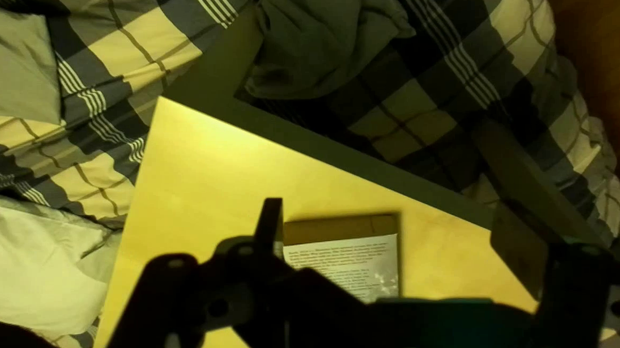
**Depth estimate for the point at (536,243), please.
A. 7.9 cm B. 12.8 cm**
B. 12.8 cm

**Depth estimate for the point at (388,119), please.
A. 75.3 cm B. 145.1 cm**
A. 75.3 cm

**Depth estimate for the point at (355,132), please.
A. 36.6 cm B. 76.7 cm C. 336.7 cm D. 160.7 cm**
B. 76.7 cm

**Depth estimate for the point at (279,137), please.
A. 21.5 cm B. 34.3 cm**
B. 34.3 cm

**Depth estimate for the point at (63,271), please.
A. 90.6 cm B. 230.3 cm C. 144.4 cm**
A. 90.6 cm

